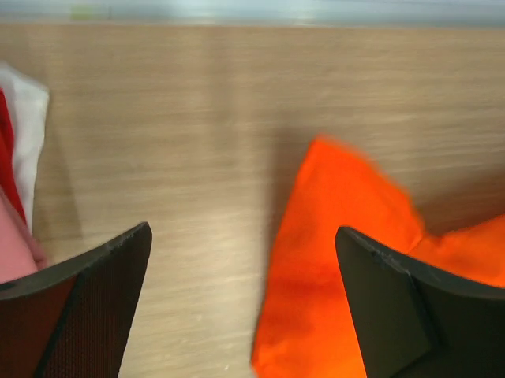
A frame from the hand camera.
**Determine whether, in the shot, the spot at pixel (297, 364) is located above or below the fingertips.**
below

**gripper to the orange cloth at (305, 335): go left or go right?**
right

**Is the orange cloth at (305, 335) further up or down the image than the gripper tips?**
down

